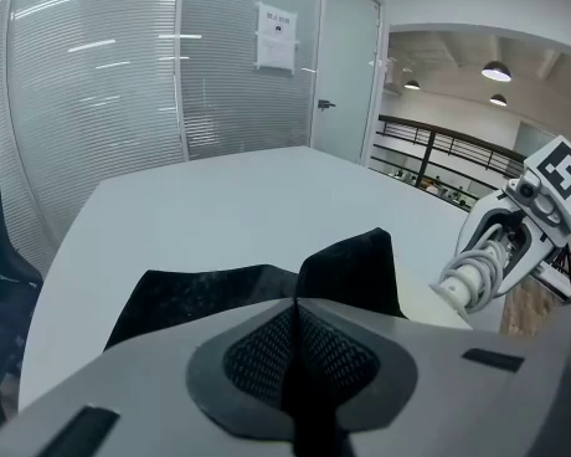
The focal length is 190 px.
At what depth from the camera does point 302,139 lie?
1.471m

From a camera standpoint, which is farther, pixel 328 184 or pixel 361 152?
pixel 361 152

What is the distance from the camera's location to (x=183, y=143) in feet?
3.307

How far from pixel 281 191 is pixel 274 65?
3.751 feet

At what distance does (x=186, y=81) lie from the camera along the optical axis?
2.698 feet

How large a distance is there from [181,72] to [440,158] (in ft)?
11.009

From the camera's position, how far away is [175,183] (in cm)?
52.7

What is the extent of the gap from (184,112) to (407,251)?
4.141 feet

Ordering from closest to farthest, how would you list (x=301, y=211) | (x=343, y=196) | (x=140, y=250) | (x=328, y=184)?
(x=140, y=250) < (x=301, y=211) < (x=343, y=196) < (x=328, y=184)

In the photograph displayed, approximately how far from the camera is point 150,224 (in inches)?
14.15

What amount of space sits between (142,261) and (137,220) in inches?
5.85

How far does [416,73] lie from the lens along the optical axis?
3.110 metres

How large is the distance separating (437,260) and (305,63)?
1.552 m

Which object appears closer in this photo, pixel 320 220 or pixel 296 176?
pixel 320 220

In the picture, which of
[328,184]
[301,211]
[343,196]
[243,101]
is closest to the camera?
[301,211]

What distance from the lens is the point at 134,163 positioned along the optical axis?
903 mm

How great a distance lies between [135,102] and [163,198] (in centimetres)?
82.3

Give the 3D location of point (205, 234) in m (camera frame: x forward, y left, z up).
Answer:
(0.344, 0.152, -0.012)

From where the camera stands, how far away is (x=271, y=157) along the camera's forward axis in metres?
0.749

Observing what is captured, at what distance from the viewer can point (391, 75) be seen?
3267 mm

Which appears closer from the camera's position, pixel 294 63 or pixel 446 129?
pixel 294 63

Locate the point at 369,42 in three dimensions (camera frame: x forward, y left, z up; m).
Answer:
(1.247, -0.831, 1.858)

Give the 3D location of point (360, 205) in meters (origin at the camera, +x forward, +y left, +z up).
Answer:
(0.442, -0.187, 0.055)
